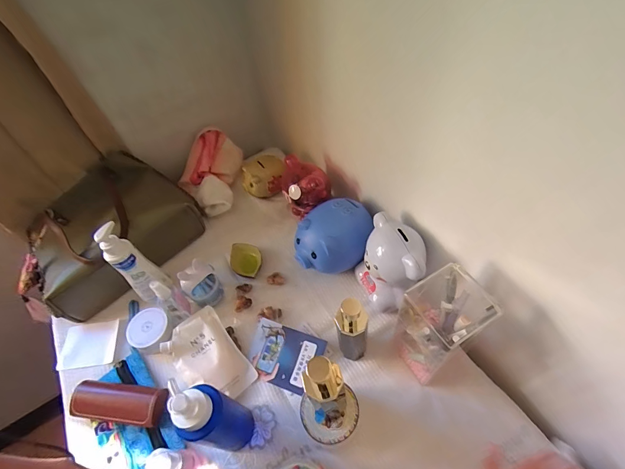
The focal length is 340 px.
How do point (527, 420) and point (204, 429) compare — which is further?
point (527, 420)

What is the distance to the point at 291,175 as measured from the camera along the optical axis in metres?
0.76

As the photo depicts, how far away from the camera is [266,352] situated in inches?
23.97

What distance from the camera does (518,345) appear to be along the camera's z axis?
51.1 cm

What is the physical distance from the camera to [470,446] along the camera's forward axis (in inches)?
19.45

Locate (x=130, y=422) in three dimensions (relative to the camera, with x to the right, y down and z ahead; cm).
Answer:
(-29.3, 30.4, 54.6)

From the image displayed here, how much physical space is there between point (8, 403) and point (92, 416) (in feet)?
2.39

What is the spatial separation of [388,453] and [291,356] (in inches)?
8.25

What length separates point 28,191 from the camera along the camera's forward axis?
2.290 ft

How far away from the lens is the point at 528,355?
19.59 inches

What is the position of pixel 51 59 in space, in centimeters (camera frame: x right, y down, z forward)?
(-43.5, -29.0, 56.3)

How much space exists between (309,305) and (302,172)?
296 mm

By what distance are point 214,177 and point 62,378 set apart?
1.670 feet

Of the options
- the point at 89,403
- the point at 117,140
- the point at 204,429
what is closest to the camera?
the point at 204,429

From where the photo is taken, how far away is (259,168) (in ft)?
2.60

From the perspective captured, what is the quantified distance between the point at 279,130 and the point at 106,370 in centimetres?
87.4

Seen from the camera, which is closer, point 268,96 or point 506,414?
point 506,414

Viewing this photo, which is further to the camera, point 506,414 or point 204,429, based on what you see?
point 506,414

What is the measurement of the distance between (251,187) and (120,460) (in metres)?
0.56

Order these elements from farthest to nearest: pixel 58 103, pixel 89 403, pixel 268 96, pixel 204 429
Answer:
pixel 268 96 > pixel 58 103 > pixel 89 403 > pixel 204 429

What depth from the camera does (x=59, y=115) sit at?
25.49 inches

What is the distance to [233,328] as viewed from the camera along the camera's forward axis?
64.0cm

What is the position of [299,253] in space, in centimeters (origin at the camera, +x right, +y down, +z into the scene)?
(-2.4, 3.7, 65.2)
